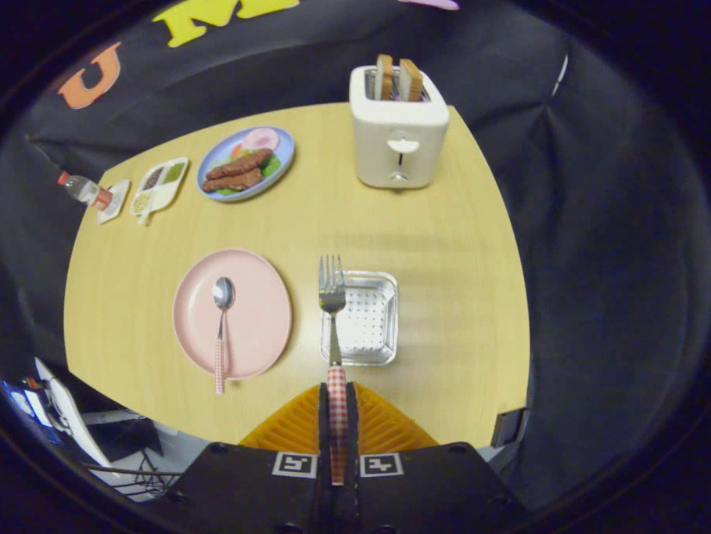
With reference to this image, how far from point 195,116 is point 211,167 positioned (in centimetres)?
33.9

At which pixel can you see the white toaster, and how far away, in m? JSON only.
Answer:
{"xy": [398, 138], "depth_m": 0.270}

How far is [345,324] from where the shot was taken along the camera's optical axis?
30.9 centimetres

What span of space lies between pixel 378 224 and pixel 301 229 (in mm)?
119

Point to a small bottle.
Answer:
(84, 191)

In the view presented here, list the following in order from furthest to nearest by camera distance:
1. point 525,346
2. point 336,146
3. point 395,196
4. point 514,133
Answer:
point 514,133 > point 336,146 > point 395,196 > point 525,346

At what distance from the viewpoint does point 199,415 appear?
0.941ft

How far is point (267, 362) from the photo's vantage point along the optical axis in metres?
0.30

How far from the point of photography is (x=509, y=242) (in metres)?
0.36

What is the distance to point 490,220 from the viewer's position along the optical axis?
375 mm

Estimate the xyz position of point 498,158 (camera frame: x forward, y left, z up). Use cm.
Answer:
(71.8, -51.7, 45.3)

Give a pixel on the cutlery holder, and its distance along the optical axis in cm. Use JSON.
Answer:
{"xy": [371, 318], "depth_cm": 31.0}

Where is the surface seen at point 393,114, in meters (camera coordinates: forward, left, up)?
(0.243, -0.046, 0.207)

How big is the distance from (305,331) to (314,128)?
1.513 feet

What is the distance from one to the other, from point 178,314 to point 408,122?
1.457ft

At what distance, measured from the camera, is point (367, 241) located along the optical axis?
37.4cm

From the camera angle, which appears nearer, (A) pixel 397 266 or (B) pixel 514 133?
(A) pixel 397 266

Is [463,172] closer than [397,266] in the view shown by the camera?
No

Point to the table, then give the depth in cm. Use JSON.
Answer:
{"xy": [465, 286], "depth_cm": 34.0}

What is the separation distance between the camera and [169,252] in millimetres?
380

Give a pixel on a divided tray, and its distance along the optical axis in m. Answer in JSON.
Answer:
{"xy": [159, 188], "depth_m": 0.407}

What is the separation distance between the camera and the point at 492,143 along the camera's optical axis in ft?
2.16

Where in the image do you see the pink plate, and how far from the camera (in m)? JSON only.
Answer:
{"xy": [262, 302], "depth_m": 0.340}
